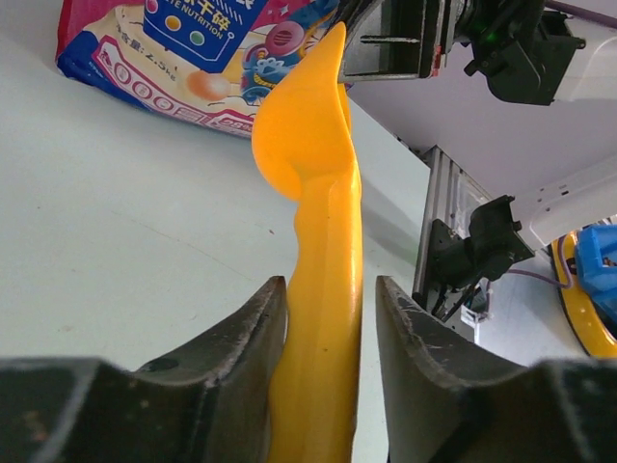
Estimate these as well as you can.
<question>In this image, which is closer: the spot at <391, 22> or the spot at <374, 347>?</question>
<answer>spot at <391, 22></answer>
<question>How do the spot at <107, 167> and the spot at <213, 352> compare, which is closer to the camera?</question>
<answer>spot at <213, 352></answer>
<question>Find the distance between the spot at <539, 274> and the camera. (in centimetres)</question>
<answer>82.2</answer>
